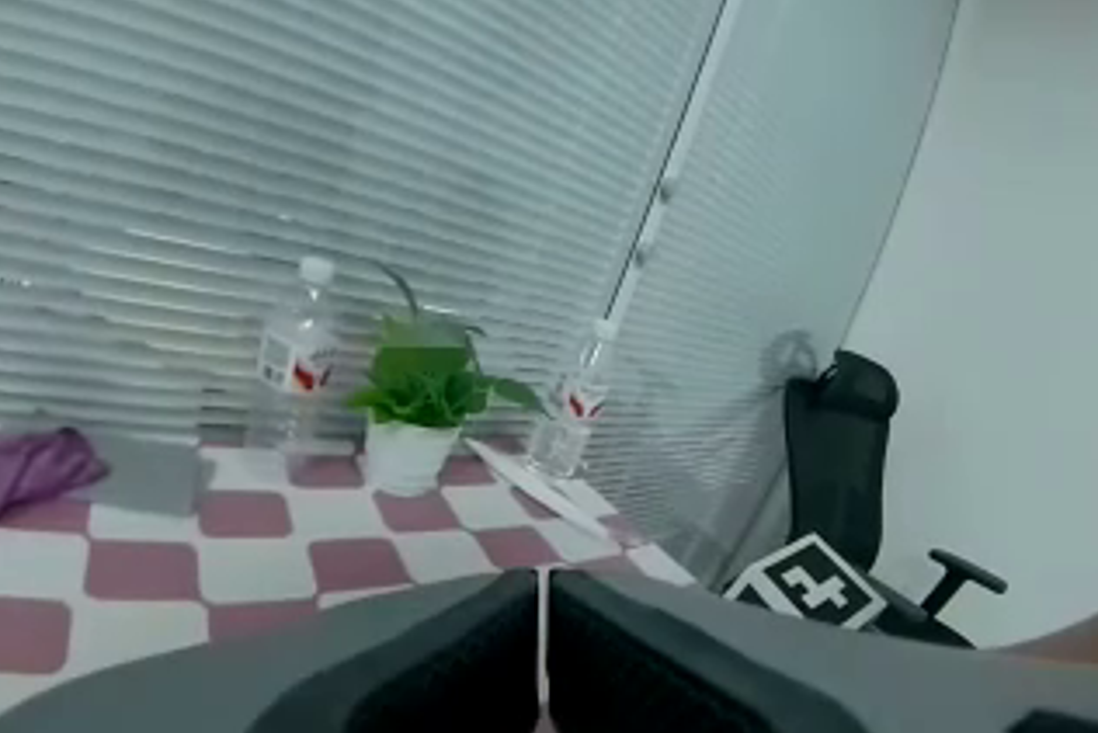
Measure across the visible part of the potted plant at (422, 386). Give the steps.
Physical size ≈ 16.3 cm
Endpoints: (367, 442), (475, 334)
Size in the image = √((475 − 367)² + (442 − 334)²) = 153 px
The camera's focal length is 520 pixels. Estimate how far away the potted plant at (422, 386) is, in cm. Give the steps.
Depth = focal length × physical size ÷ size in the image = 520 × 16.3 ÷ 153 = 55.4 cm
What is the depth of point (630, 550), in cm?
59.3
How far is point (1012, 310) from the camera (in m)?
1.223
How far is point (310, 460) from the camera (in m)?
0.549
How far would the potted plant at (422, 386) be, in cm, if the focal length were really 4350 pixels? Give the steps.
Depth = focal length × physical size ÷ size in the image = 4350 × 16.3 ÷ 153 = 463.4 cm
